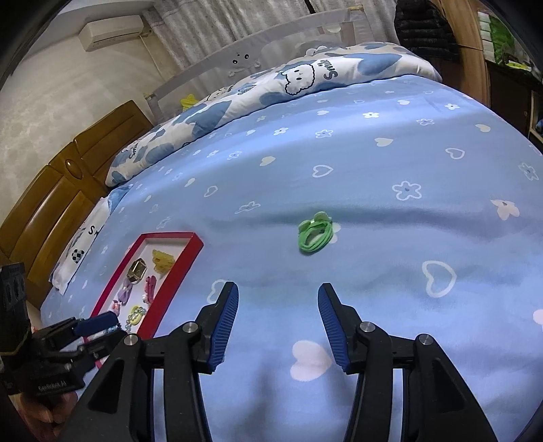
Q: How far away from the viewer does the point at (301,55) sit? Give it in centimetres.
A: 104.0 cm
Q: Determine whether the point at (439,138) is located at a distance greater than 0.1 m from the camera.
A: yes
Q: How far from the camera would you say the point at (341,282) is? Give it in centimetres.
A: 19.6 cm
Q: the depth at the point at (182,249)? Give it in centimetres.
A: 34.8 cm
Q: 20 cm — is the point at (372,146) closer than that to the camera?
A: no
